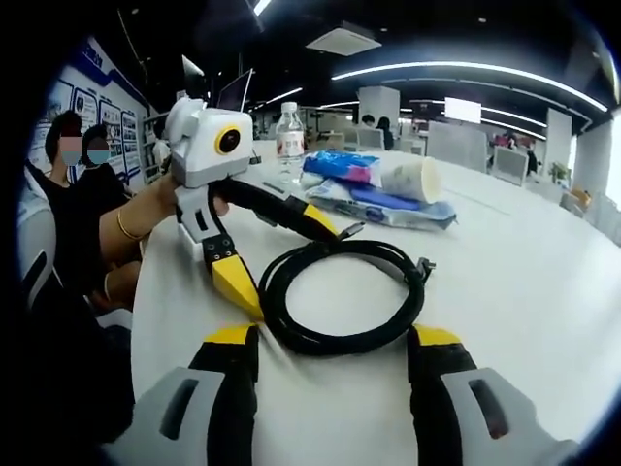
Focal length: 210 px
the point at (x=213, y=220) range from camera: 5.9 in
the point at (x=286, y=316) distance from lens: 4.9 in
viewer distance to the point at (x=190, y=342): 4.3 in
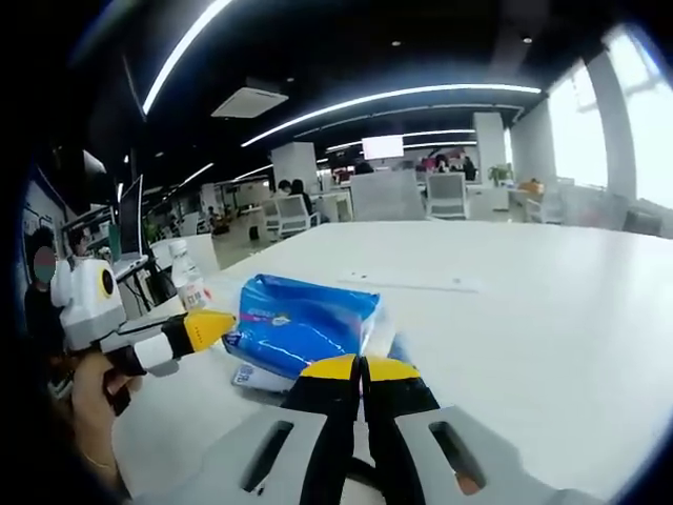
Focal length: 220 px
the point at (x=460, y=135) range from camera: 180.6 in
the point at (x=187, y=223) distance from lens: 86.3 in
viewer distance to the point at (x=319, y=82): 111.5 in
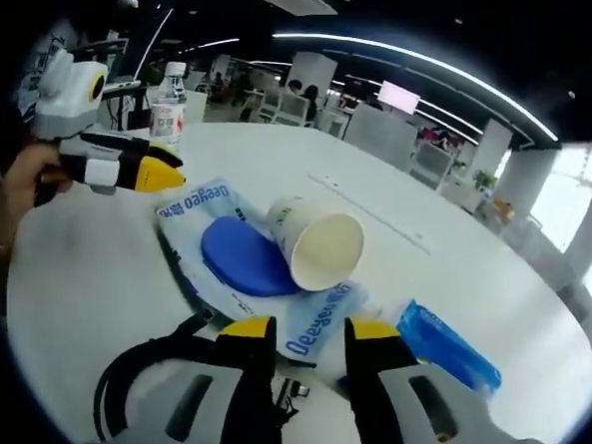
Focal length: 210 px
the point at (x=278, y=112) range from camera: 113.5 in
the point at (x=266, y=297) distance from lens: 6.4 in
viewer distance to the point at (x=423, y=114): 156.1 in
